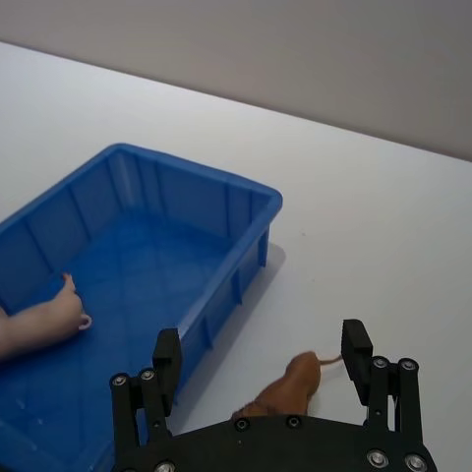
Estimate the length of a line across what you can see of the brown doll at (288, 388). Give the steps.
Physical span ~ 2.4 cm
Edges: (278, 378), (307, 408)
Span in the image = sqrt((307 - 278)**2 + (408 - 378)**2) = 42 px
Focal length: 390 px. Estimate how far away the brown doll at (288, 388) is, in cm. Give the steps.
Depth = focal length * physical span / span in the image = 390 * 2.4 / 42 = 22.3 cm
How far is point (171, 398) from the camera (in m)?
0.146
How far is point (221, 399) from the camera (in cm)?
26.7
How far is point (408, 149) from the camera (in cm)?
49.8
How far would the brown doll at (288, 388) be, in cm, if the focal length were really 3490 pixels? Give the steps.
Depth = focal length * physical span / span in the image = 3490 * 2.4 / 42 = 199.4 cm
